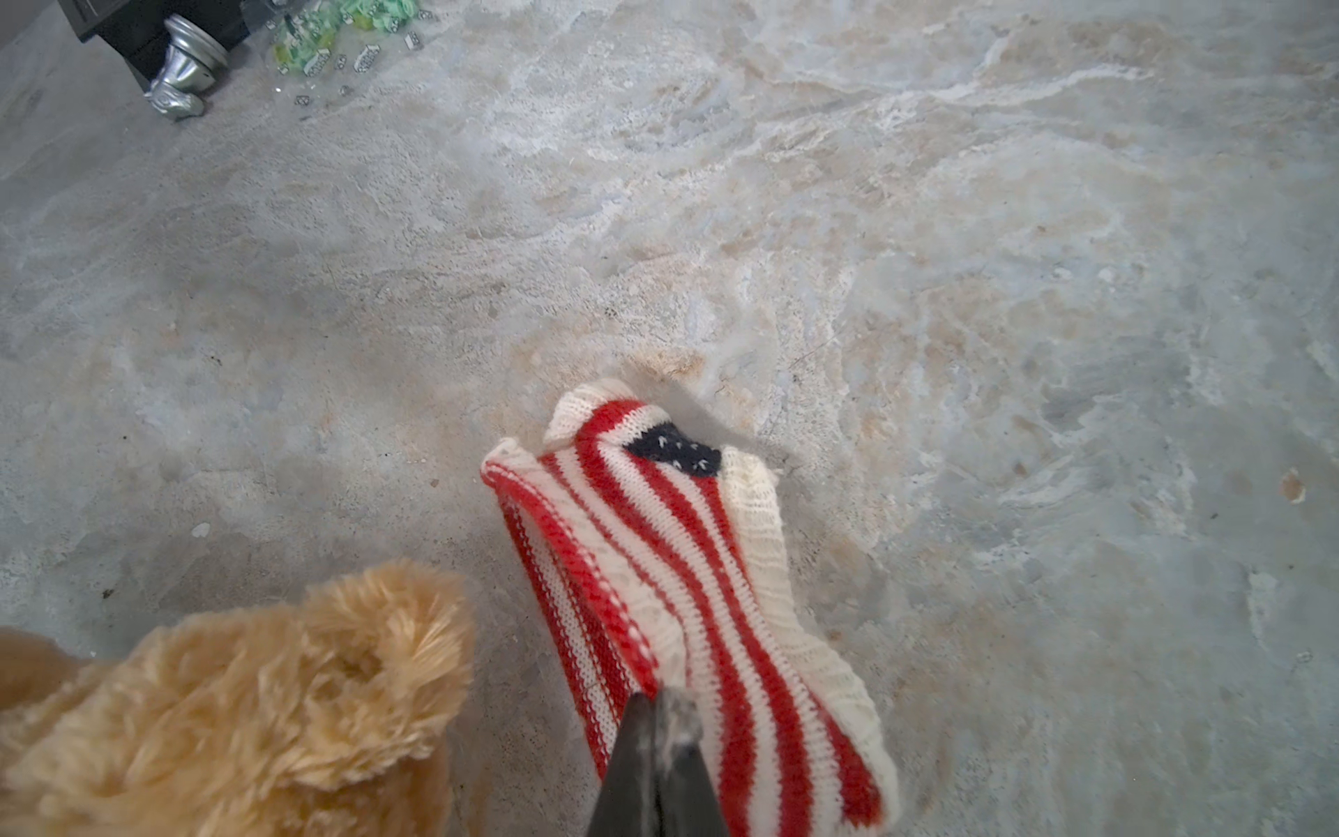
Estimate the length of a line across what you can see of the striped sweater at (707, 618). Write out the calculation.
Real size ≈ 8.7 cm
Edge pixels: (566, 673), (789, 587)
Size in the image = sqrt((789 - 566)^2 + (673 - 587)^2) = 239 px
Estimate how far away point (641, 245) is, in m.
0.229
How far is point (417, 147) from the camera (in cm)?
26.5
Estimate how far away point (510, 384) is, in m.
0.220
